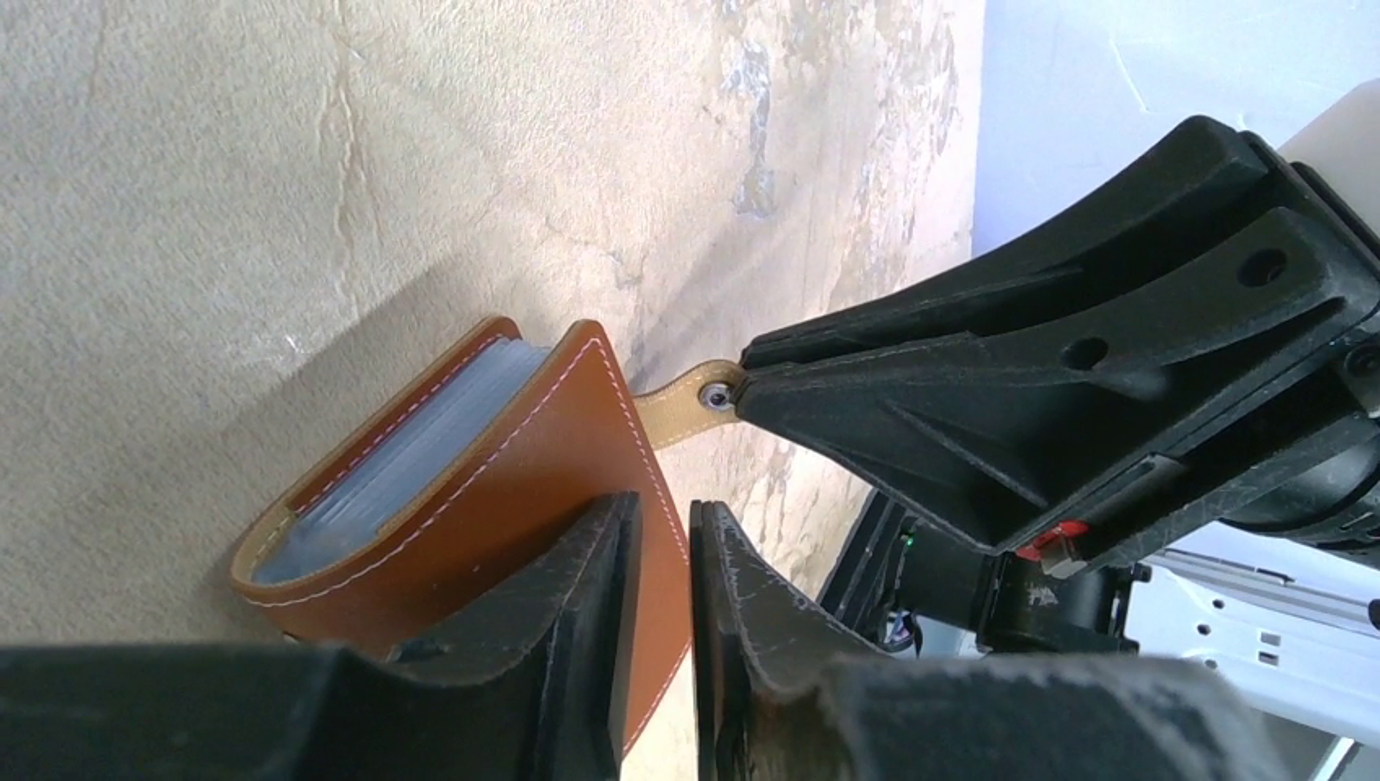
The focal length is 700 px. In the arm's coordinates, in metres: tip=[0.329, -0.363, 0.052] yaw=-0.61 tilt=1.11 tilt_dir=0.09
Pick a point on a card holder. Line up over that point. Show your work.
Card holder: at (554, 451)
Where the gripper would land: (523, 474)
Offset right in the image ~ -0.021 m (measured parallel to the ground, though from here the point appears right of the landing spot)
Offset up in the image ~ 0.017 m
Image right, in the arm's axes = (cos(yaw), sin(yaw)) = (cos(-0.61), sin(-0.61)) = (0.820, -0.573)
Image up, in the arm's axes = (-sin(yaw), cos(yaw)) = (0.573, 0.820)
Move = offset right * image right + offset up * image up = -0.021 * (0.820, -0.573) + 0.017 * (0.573, 0.820) = (-0.007, 0.026) m
New position = tip + move = (0.329, -0.363) + (-0.007, 0.026) = (0.322, -0.337) m
Distance to move = sqrt((-0.007)**2 + 0.026**2) = 0.027 m
Lined up already (within 0.02 m)? 0.027 >= 0.02, so no
